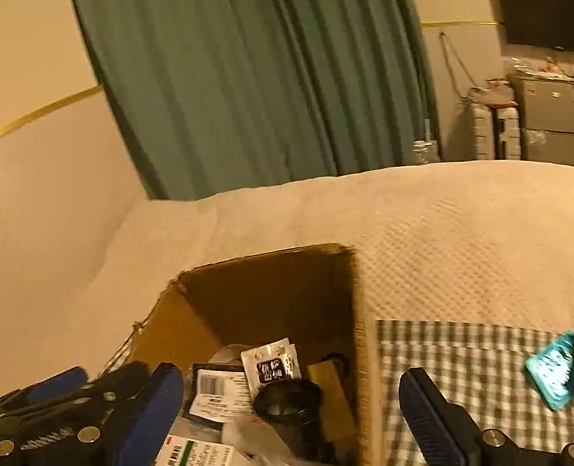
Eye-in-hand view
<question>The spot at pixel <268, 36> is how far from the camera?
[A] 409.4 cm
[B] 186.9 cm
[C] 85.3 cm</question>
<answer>[B] 186.9 cm</answer>
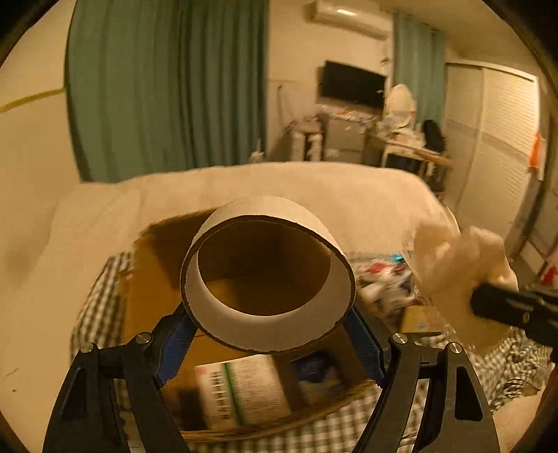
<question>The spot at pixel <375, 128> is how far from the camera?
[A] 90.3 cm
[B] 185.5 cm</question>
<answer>[B] 185.5 cm</answer>
